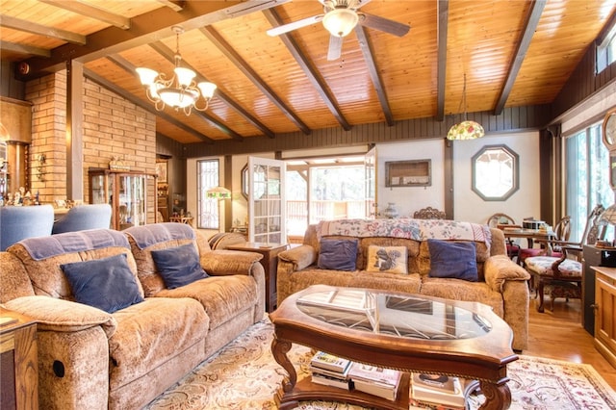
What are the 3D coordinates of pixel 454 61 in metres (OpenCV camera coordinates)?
(1.90, -1.87, 3.98)

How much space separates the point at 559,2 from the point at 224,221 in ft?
21.8

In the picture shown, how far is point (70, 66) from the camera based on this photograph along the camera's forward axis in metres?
3.91

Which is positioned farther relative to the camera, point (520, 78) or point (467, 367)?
point (520, 78)

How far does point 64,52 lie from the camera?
3965 millimetres

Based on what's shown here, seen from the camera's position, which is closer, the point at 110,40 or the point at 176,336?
the point at 176,336

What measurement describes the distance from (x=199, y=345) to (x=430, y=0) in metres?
3.77

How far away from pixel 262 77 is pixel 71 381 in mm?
4354

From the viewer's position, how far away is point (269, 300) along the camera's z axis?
10.4 ft

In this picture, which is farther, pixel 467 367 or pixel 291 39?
pixel 291 39

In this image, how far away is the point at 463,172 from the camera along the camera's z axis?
213 inches

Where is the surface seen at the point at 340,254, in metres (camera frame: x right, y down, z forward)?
(0.33, 0.51, 3.19)

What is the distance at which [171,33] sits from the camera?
325 cm

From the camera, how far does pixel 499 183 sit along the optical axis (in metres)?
5.22

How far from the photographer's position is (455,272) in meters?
2.79

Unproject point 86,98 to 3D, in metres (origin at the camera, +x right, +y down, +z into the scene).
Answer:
(-3.58, -1.72, 4.96)

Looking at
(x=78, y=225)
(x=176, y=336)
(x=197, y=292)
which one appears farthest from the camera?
(x=78, y=225)

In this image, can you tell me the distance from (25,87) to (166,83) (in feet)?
9.03

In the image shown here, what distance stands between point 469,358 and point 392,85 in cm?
420

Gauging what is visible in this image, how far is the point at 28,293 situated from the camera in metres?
1.68

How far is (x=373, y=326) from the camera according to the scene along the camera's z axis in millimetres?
1634

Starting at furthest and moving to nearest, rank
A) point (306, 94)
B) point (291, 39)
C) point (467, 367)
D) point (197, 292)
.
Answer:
point (306, 94) → point (291, 39) → point (197, 292) → point (467, 367)

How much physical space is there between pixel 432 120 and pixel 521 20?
2205 mm
